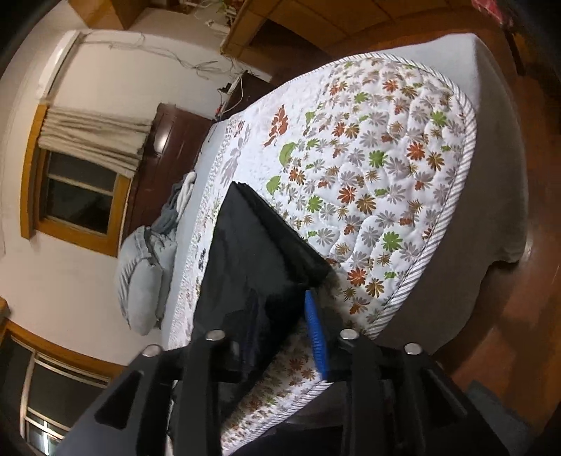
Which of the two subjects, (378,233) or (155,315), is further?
(155,315)

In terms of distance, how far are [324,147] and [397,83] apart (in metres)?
0.091

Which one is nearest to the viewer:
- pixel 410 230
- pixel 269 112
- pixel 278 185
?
pixel 410 230

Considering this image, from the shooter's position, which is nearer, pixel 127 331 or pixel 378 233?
pixel 378 233

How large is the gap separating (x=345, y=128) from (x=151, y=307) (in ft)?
5.544

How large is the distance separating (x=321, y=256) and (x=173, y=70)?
2.447m

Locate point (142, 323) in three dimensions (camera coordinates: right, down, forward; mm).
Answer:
(-1093, 668, 1359)

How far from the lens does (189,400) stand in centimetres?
4.5

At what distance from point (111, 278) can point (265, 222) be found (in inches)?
107.96

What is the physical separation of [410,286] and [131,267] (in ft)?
5.410

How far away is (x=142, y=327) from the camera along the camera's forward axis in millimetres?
1374

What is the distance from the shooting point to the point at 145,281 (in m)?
1.277

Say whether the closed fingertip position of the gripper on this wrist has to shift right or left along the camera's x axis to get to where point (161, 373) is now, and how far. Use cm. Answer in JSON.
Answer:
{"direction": "left", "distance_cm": 4.3}

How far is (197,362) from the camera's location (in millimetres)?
62

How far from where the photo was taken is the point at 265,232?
19.3 cm

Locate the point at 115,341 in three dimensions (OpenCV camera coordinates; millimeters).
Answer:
(-1743, 1086, 1589)

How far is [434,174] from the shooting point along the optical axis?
4.46 inches

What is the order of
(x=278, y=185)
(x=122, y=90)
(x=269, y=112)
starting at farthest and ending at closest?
(x=122, y=90)
(x=269, y=112)
(x=278, y=185)

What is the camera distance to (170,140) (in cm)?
170.7

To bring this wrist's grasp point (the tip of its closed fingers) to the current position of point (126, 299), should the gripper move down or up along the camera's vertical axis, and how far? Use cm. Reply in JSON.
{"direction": "down", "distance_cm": 43.2}

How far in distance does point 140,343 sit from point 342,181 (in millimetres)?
2556

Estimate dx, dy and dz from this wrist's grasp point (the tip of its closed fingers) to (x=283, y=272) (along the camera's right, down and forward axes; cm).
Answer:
(0.2, -1.2, 2.9)

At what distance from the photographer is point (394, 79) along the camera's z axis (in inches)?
4.80

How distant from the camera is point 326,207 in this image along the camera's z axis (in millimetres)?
167

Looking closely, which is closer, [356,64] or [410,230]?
[410,230]

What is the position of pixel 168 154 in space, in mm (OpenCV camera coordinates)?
(-1063, -806, 1753)

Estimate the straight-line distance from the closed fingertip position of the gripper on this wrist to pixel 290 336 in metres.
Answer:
0.074
